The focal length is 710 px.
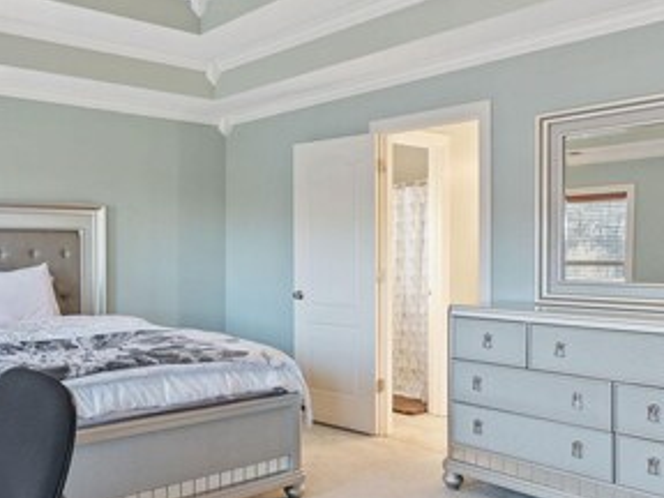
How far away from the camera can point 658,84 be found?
12.7ft

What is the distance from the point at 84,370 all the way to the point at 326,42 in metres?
2.73

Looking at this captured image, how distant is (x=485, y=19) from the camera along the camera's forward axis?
13.1 ft

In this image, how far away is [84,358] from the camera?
324cm

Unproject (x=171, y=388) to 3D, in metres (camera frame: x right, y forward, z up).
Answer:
(-0.74, 3.16, -0.64)

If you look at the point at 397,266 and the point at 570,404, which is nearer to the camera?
the point at 570,404

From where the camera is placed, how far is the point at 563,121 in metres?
4.15

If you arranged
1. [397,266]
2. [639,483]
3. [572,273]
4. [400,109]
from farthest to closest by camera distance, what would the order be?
1. [397,266]
2. [400,109]
3. [572,273]
4. [639,483]

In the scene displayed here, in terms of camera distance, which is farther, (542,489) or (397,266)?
(397,266)

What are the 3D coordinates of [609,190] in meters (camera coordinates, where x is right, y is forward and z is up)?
(1.40, 4.02, 0.31)

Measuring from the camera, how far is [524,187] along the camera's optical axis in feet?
14.2

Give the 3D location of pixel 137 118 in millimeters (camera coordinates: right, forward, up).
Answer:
(-1571, 5465, 1044)

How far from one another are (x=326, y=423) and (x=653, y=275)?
248cm

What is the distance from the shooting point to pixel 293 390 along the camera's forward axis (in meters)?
3.70

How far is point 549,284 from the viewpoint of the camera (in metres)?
4.17

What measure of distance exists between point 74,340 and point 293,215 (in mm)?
2238

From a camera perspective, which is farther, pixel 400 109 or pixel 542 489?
pixel 400 109

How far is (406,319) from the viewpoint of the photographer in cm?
614

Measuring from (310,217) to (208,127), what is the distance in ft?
4.38

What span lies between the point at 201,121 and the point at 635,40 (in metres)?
3.28

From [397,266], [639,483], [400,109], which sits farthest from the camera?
[397,266]

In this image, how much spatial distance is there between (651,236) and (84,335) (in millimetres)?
3058

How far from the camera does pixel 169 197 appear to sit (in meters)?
5.67
